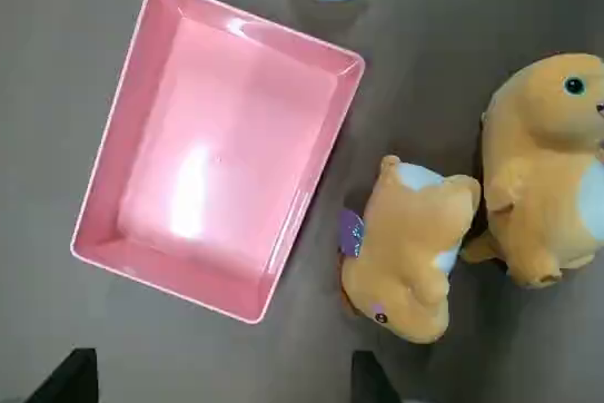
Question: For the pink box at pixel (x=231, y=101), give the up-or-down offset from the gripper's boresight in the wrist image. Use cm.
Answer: Just 14.6 cm up.

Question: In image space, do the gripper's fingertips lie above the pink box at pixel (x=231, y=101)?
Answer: No.

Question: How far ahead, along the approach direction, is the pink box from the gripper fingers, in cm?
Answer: 41.9 cm from the fingertips.

